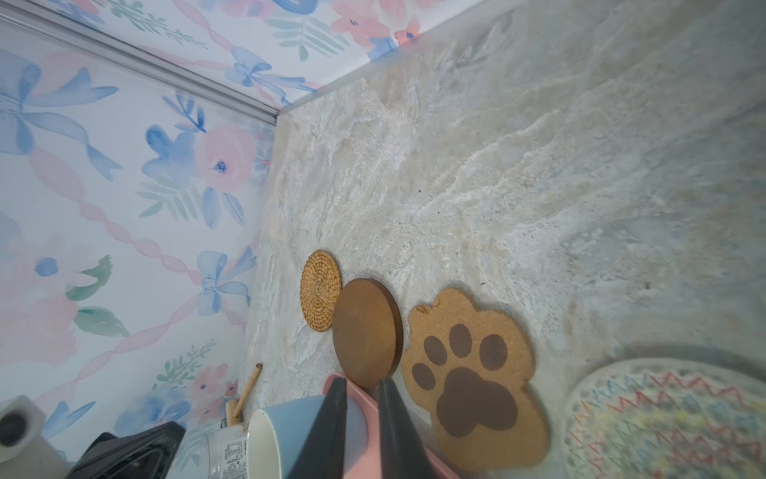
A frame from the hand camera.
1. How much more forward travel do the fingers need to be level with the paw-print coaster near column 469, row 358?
8.5 centimetres
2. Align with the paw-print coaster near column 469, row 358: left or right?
right
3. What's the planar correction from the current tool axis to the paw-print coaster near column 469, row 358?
right by 8.5 centimetres and down by 8.4 centimetres
